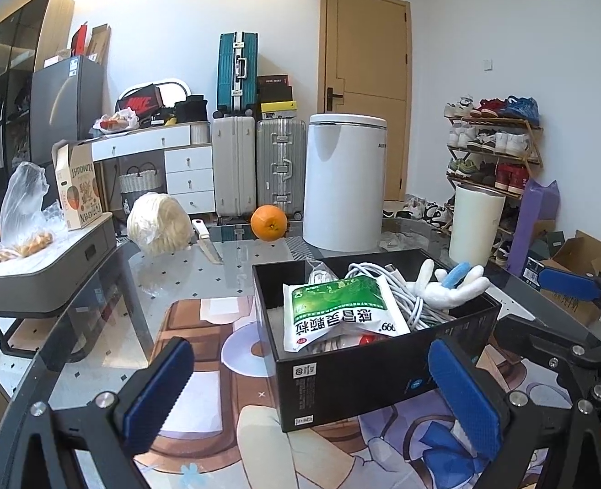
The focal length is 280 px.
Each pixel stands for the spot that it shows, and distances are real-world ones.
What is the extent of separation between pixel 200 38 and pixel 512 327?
103.08 inches

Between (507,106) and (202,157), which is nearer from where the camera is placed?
(507,106)

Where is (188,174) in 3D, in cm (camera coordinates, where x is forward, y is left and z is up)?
(182.1, 78.4, 49.2)

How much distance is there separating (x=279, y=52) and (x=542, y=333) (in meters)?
2.541

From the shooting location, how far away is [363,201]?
0.447 m

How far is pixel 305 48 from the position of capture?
6.582 feet

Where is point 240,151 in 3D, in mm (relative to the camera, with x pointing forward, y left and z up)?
(1827, 411, 639)

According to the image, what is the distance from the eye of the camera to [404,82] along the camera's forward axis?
7.472 feet

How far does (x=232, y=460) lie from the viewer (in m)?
0.138

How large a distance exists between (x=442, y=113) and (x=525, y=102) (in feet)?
3.300

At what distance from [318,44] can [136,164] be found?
5.998 ft

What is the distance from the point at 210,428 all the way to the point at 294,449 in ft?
0.200

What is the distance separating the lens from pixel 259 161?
188.9cm

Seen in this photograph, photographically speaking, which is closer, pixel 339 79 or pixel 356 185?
pixel 356 185

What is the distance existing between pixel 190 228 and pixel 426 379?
1.489 ft

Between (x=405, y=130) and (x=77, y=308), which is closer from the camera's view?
(x=77, y=308)

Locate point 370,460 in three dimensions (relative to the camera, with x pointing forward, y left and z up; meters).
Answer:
(0.138, -0.044, -0.139)

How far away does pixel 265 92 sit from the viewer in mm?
1830

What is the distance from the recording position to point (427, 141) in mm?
2257

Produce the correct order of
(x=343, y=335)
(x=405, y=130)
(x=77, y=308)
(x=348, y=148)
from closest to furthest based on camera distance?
(x=343, y=335) < (x=77, y=308) < (x=348, y=148) < (x=405, y=130)

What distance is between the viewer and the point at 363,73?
7.188 ft

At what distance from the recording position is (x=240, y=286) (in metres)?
0.352

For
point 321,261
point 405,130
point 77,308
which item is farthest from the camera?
point 405,130
